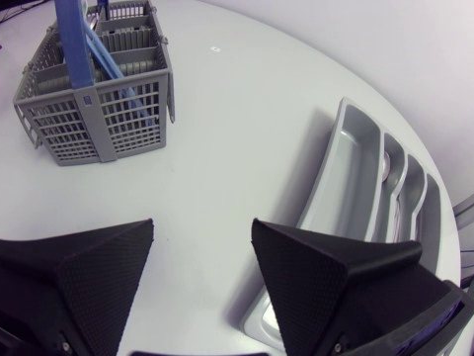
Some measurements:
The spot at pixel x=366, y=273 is 7.4 inches above the table.
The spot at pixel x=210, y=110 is 0.0 inches above the table.
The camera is 9.0 inches above the table.
